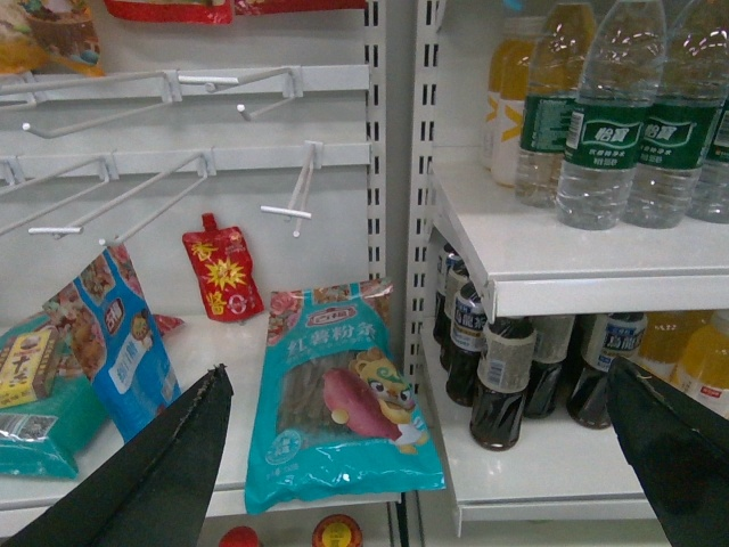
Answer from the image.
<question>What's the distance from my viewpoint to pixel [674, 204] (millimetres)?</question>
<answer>~440 millimeters</answer>
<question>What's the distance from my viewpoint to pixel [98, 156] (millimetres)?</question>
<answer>~605 millimeters</answer>
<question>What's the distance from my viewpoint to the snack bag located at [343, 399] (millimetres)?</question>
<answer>~530 millimeters</answer>
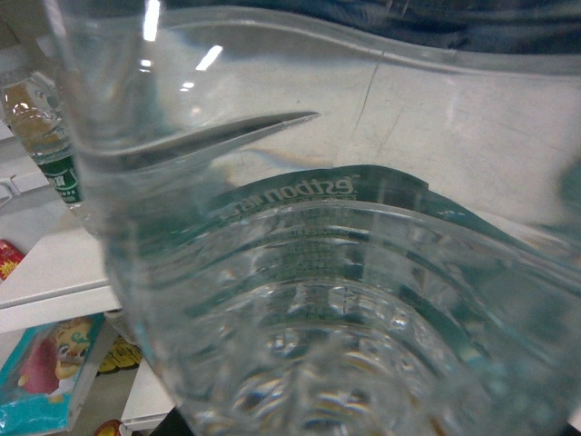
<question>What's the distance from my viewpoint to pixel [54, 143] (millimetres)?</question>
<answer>~392 millimeters</answer>
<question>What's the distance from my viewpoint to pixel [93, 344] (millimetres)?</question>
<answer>~642 millimeters</answer>
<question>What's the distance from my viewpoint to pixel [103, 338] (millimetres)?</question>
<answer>~678 millimeters</answer>
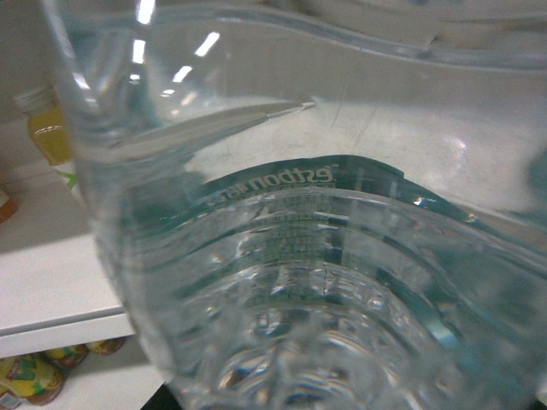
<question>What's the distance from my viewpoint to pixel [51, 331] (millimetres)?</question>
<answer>~363 millimeters</answer>
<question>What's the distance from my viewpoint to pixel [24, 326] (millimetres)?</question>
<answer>~370 millimeters</answer>
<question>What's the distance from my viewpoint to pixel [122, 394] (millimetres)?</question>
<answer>~607 millimeters</answer>
